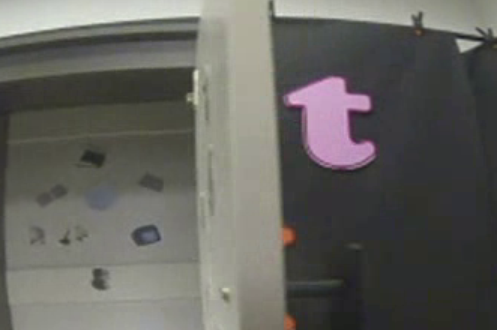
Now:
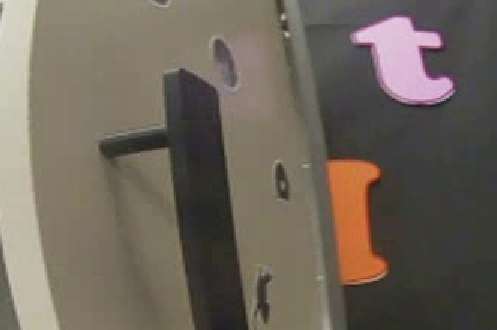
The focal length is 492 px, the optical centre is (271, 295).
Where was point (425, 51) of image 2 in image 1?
[353, 114]
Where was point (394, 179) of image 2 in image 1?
[306, 243]
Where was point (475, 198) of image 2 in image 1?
[384, 261]
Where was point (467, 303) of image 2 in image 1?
out of view
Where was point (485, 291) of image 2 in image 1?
out of view
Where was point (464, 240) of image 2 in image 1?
[371, 301]
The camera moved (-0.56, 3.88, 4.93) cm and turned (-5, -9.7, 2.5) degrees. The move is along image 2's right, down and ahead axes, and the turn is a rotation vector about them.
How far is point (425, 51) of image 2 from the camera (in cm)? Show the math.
Match in image 1: (353, 114)
Lens distortion: too large to triangulate
Depth by eye ≈ 86.5 cm
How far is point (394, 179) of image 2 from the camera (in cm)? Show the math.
Match in image 1: (306, 243)
Lens distortion: too large to triangulate
Depth by eye ≈ 91.5 cm
